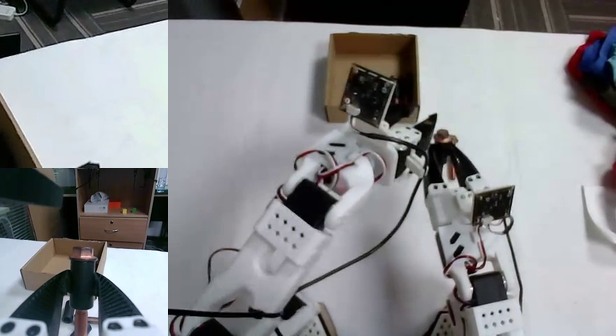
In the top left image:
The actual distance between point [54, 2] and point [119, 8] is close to 28.0 cm.
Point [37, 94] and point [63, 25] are 117.2 cm apart.
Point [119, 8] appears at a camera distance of 167.8 cm.
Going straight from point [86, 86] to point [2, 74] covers 9.0 cm.
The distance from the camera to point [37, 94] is 39.8 cm.
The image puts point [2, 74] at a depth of 41.3 cm.
